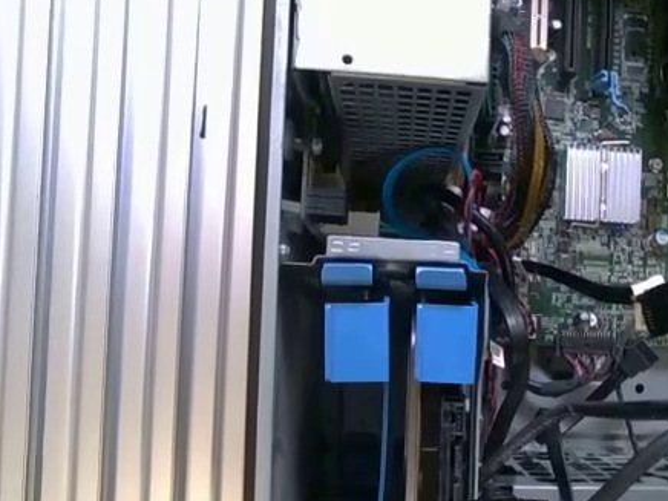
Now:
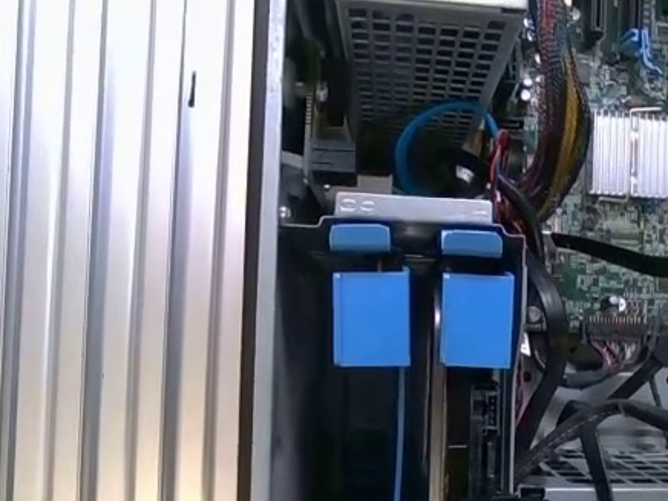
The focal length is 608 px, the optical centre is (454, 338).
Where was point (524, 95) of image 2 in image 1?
[503, 131]
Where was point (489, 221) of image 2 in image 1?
[456, 259]
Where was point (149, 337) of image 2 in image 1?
[163, 348]
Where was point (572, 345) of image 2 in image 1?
[548, 357]
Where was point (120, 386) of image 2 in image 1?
[137, 392]
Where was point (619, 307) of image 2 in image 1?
[590, 322]
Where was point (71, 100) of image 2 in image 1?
[94, 133]
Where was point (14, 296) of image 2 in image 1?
[43, 310]
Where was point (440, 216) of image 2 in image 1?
[415, 255]
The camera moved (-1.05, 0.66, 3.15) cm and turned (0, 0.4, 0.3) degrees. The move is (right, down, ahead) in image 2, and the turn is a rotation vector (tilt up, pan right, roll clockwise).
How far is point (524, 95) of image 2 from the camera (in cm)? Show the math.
Same point in image 1: (503, 131)
Lens distortion: small
Without the rotation = (503, 131) rotated by (0, -0.4, -0.3) degrees = (498, 131)
Disparity in y = 131 − 95 = 36 px
Pixels from centre = 131 − 338 = -207 px
Depth = (focal length × move down − pixels from centre × move ahead) ÷ disparity = (608 × 0.66 − (-207) × 3.15) ÷ 36 = (401.28 − (-652.05)) ÷ 36 = 1053.33 ÷ 36 = 29.3 cm
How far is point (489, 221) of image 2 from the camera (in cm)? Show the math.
Same point in image 1: (456, 259)
Lens distortion: small
Without the rotation = (456, 259) rotated by (0, -0.4, -0.3) degrees = (451, 259)
Disparity in x = 451 − 489 = -38 px
Pixels from centre = 451 − 454 = -3 px
Depth = (focal length × move right − pixels from centre × move ahead) ÷ disparity = (608 × (-1.05) − (-3) × 3.15) ÷ (-38) = (-638.4 − (-9.45)) ÷ (-38) = -628.95 ÷ (-38) = 16.6 cm
